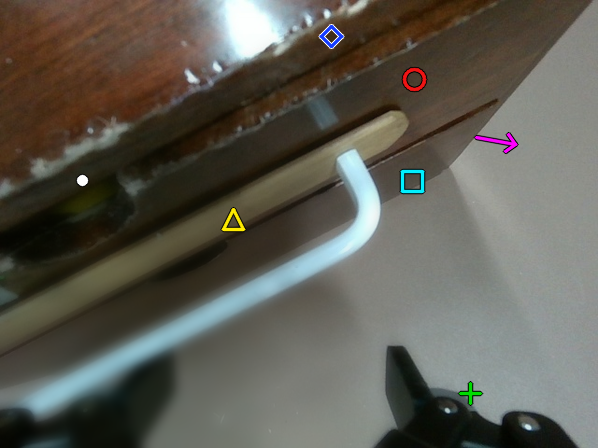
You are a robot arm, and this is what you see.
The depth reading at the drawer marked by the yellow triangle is 0.126 metres.
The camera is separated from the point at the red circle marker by 0.101 metres.
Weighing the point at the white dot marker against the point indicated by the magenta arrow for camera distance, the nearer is the point at the white dot marker.
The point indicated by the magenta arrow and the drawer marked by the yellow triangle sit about 0.243 metres from each other.
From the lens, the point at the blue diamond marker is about 0.073 metres away.
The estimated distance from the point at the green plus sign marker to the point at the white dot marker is 0.262 metres.
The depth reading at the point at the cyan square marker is 0.247 metres.
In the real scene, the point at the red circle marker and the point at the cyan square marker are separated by 0.152 metres, point to point.
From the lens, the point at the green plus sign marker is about 0.243 metres away.
